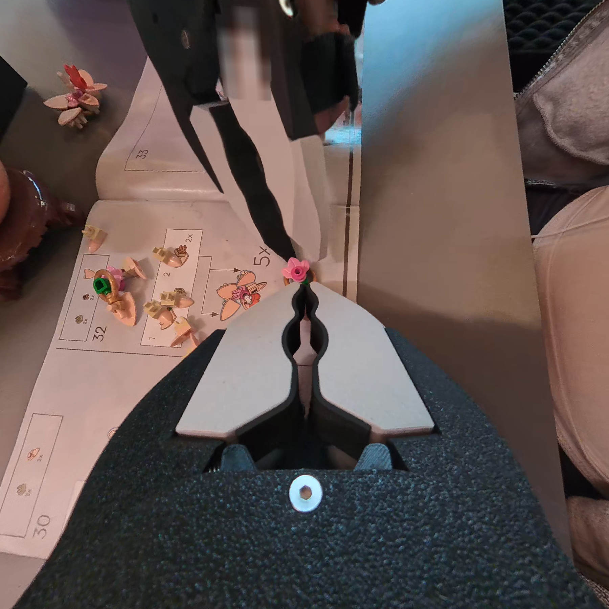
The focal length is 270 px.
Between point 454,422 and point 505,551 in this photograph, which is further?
point 454,422

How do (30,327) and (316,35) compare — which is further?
(30,327)

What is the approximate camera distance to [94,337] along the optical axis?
160 mm

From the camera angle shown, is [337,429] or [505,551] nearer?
[505,551]

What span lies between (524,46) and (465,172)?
0.647 feet

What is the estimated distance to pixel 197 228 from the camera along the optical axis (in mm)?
175

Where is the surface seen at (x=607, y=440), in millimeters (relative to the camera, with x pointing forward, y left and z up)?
(173, -193, -87)

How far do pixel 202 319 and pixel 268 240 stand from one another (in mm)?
60

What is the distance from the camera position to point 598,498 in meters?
0.192

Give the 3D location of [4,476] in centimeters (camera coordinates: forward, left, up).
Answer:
(14.2, 15.6, -9.0)

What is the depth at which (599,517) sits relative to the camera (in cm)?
16.9

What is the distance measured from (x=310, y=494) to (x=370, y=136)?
0.205 metres

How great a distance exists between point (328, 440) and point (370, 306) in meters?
0.091

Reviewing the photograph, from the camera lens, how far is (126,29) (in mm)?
237

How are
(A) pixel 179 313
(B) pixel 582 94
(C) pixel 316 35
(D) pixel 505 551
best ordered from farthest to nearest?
(B) pixel 582 94, (A) pixel 179 313, (C) pixel 316 35, (D) pixel 505 551

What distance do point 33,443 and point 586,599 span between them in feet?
0.710

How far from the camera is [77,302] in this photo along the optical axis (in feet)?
0.549

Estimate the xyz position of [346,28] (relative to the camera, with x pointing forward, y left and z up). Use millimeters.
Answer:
(134, -21, 135)

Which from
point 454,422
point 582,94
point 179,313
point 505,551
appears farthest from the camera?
point 582,94

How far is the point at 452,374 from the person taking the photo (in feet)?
0.457

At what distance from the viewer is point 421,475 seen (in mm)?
55

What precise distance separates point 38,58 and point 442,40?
0.334m

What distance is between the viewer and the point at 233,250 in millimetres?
169
